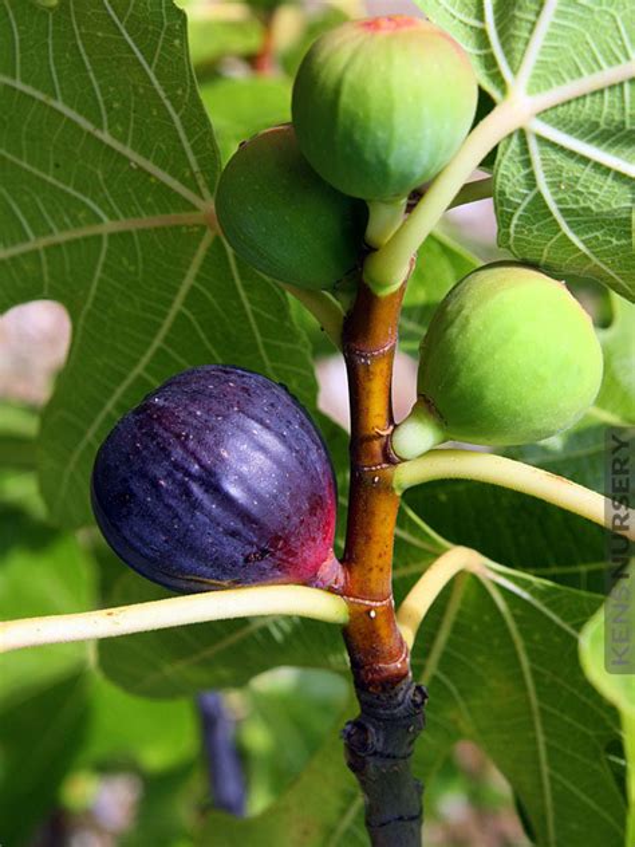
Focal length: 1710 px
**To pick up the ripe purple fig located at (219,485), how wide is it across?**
Around 4.7 centimeters, I'd say.

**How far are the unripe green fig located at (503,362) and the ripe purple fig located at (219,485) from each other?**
About 5.8 centimeters apart.

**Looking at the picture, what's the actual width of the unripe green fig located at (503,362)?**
3.3 centimeters wide.

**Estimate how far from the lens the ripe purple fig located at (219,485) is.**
32.1 centimeters or so.

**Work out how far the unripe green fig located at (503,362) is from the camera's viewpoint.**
31.9 centimeters, roughly.

